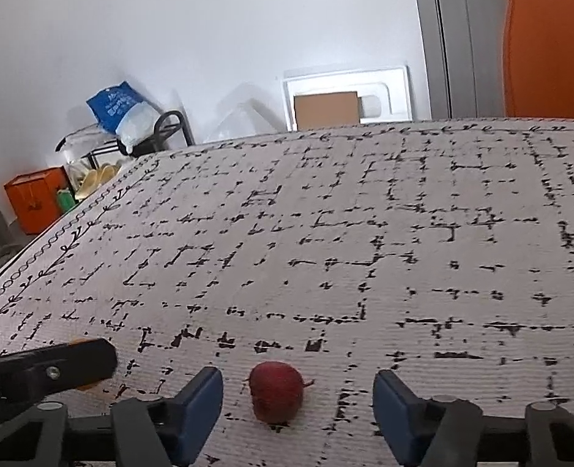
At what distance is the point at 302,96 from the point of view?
1653mm

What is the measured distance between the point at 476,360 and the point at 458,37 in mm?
1508

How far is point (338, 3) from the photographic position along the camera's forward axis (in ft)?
4.832

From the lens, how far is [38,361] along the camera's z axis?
0.129 meters

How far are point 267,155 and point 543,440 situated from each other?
383 mm

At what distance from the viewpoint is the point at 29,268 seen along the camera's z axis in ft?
1.142

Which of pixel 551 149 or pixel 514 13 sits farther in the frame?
pixel 514 13

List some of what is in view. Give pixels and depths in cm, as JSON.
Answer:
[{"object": "small dark-red fruit", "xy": [276, 398], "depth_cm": 16.8}]

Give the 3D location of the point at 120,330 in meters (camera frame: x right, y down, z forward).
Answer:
(-0.094, 0.053, 0.242)

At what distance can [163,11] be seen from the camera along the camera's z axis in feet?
5.452

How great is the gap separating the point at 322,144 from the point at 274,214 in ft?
0.423

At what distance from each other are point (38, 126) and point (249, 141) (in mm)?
2158

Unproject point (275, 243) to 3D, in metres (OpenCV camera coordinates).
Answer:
(-0.007, 0.006, 0.284)

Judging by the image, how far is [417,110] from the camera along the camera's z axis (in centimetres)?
158.9

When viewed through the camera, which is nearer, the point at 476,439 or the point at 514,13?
the point at 476,439

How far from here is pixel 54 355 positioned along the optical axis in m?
0.137

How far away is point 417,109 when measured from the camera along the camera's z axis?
1586 millimetres
